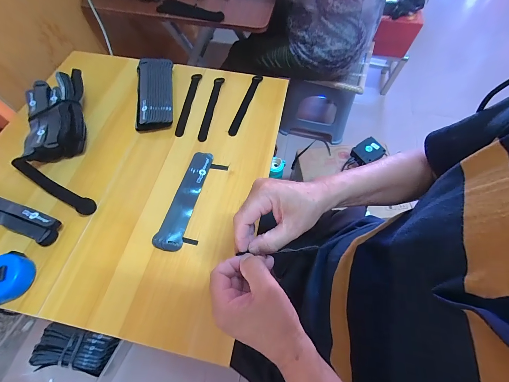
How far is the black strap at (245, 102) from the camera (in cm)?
55.3
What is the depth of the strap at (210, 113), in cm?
55.5
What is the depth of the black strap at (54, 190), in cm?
44.1
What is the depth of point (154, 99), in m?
0.531
